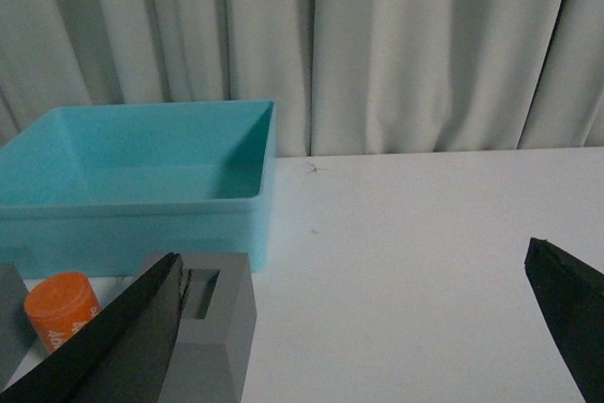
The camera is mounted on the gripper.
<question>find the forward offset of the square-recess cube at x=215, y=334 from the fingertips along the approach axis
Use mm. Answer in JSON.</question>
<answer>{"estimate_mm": 120}</answer>
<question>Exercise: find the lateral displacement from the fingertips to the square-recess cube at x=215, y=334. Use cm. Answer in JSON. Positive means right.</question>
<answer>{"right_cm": -7.0}</answer>
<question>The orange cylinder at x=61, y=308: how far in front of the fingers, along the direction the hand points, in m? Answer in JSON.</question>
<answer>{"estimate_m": 0.143}</answer>
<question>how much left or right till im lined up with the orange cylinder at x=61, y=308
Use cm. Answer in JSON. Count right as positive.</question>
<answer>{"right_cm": -19.0}</answer>
